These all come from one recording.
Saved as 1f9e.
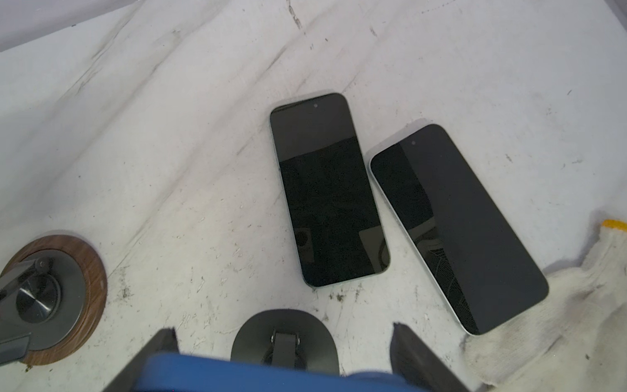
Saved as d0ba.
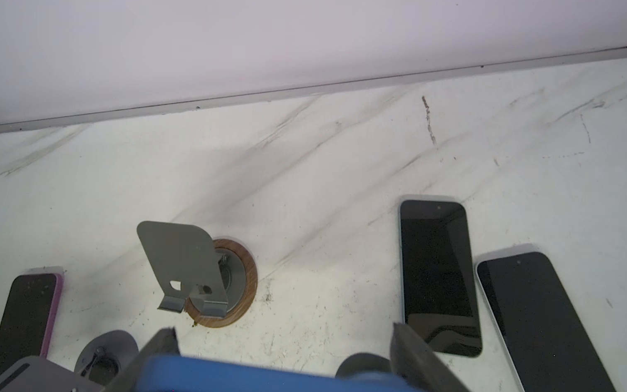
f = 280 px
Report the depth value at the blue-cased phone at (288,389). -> about 6.3 cm
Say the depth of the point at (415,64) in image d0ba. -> about 42.7 cm
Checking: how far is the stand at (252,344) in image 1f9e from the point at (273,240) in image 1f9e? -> about 7.6 cm
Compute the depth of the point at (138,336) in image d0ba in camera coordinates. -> about 31.6 cm
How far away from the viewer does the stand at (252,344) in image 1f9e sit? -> about 21.8 cm
